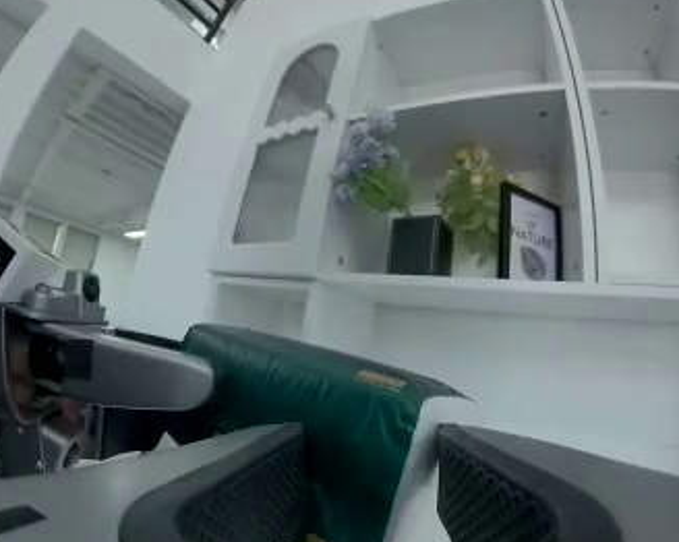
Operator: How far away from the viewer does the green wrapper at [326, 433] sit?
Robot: 11 cm
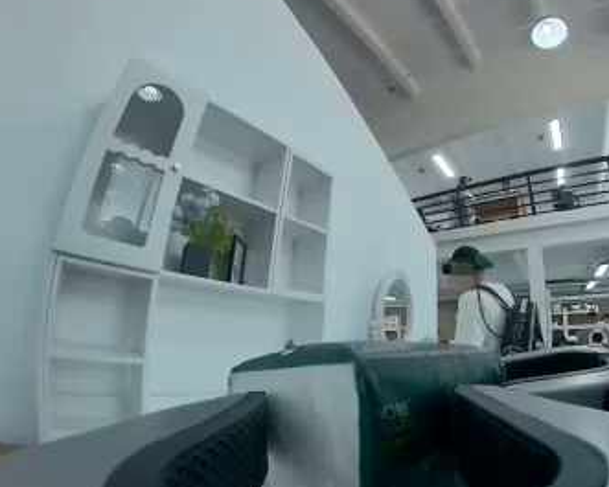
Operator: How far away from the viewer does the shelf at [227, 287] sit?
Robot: 97 cm
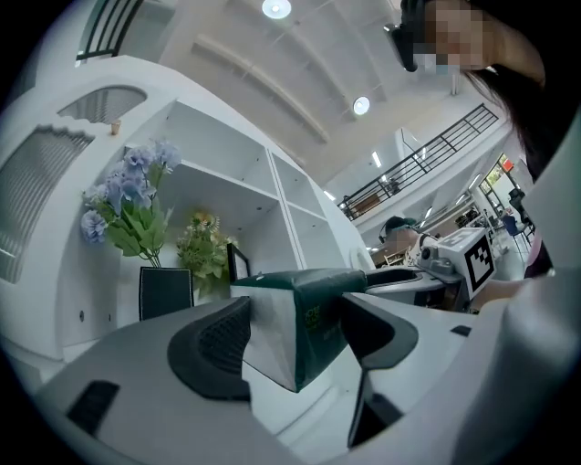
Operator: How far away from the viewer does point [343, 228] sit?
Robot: 167 cm
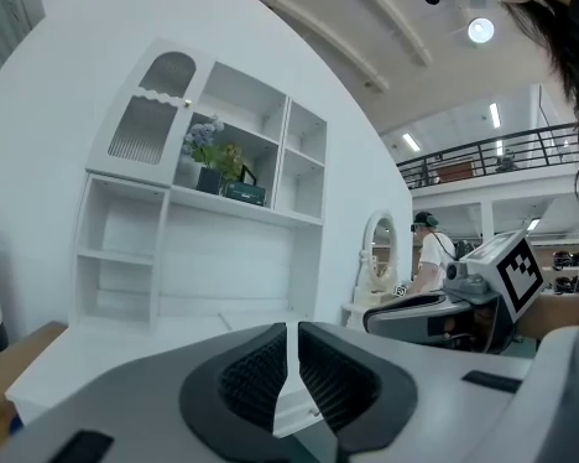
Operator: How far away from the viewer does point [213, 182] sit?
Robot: 70 cm
